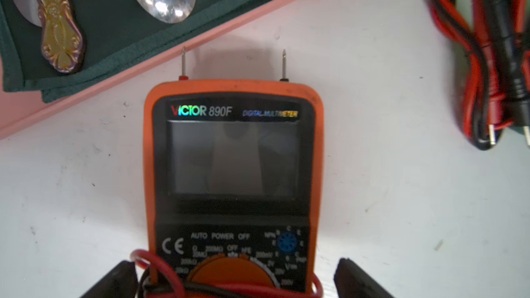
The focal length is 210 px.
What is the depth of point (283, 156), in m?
0.09
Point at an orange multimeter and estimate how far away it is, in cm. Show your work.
Pixel: (234, 134)
Endpoints: (144, 179), (321, 185)
Size in pixels = √((321 − 144)² + (185 − 179)²) = 177 px
True size ≈ 7.4 cm
Depth = focal length × true size / size in pixels = 210 × 7.4 / 177 = 8.8 cm
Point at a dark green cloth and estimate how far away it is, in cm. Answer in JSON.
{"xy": [126, 35], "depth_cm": 12.9}
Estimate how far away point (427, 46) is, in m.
0.13
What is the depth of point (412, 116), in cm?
13.4
